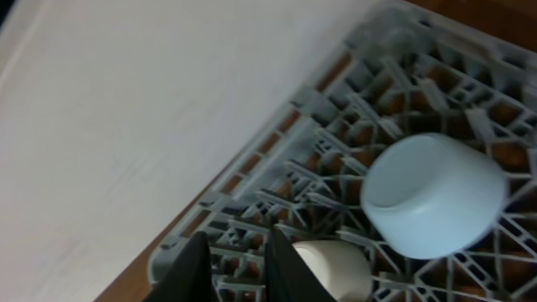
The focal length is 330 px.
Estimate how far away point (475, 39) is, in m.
0.292
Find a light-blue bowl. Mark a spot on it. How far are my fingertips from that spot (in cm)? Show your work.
Where the fingertips would meet: pixel (230, 257), depth: about 9.5 cm
Light-blue bowl: pixel (432, 194), depth: about 27.4 cm
Ahead = object depth - fingertip depth = 27.4 - 9.5 = 17.9 cm
Right of the fingertips: about 16.9 cm
Down from the fingertips: about 1.4 cm
Total distance = sqrt(ahead^2 + right^2 + down^2) = sqrt(17.9^2 + 16.9^2 + 1.4^2) = 24.7 cm
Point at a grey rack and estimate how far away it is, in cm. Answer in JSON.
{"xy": [336, 148], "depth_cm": 44.0}
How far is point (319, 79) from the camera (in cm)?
40.0
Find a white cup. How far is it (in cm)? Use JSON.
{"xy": [336, 273], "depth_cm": 30.6}
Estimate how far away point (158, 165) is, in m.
0.535
